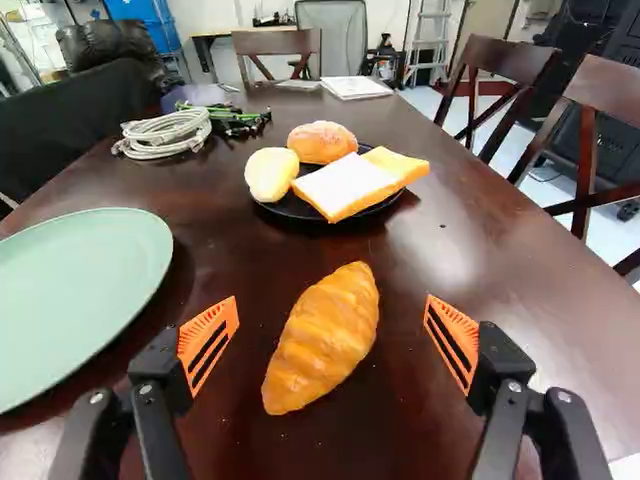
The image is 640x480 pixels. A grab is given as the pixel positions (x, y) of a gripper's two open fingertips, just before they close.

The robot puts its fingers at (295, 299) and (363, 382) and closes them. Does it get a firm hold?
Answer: Yes

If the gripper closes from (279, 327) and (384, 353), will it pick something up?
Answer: Yes

